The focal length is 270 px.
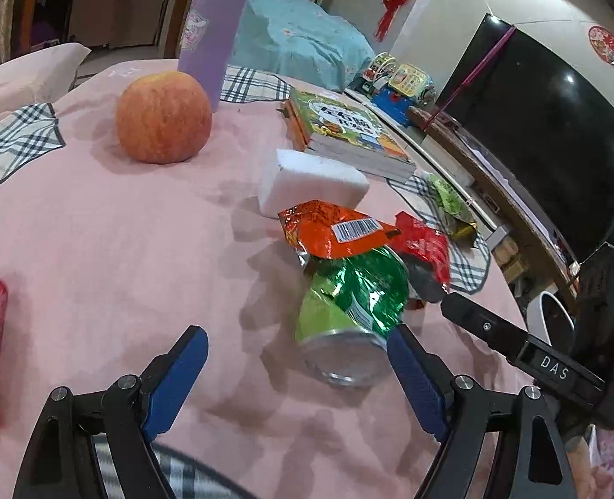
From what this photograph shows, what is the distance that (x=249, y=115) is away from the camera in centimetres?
31.8

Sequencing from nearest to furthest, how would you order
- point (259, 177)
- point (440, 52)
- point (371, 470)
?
1. point (371, 470)
2. point (259, 177)
3. point (440, 52)

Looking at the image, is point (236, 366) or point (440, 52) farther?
point (440, 52)

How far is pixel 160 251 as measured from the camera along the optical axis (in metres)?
0.155

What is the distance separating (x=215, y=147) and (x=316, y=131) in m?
0.110

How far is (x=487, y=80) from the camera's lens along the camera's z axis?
90.2 centimetres

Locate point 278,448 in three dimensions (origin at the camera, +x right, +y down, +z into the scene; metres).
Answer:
(-0.014, 0.101, 0.109)

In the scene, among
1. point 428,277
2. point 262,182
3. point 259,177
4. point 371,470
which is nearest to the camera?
point 371,470

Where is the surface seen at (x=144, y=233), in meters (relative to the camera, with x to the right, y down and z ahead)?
(-0.109, -0.011, 0.158)

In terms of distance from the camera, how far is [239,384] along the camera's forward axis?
12.5 cm

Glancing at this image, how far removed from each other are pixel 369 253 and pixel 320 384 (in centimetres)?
8.1

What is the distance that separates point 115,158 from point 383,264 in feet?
0.777

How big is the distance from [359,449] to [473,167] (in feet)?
3.956

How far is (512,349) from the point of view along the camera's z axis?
11.6 centimetres

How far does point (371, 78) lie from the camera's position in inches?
53.43

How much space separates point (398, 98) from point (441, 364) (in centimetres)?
154.8

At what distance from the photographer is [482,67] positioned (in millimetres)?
839

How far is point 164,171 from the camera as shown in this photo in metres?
0.200

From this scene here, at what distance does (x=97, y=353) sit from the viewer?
101 millimetres

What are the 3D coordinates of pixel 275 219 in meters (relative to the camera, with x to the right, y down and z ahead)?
(-0.025, -0.024, 0.212)

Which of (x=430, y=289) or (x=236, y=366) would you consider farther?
(x=430, y=289)

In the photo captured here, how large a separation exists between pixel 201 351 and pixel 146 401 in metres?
0.042

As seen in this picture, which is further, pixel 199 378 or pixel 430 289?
pixel 430 289
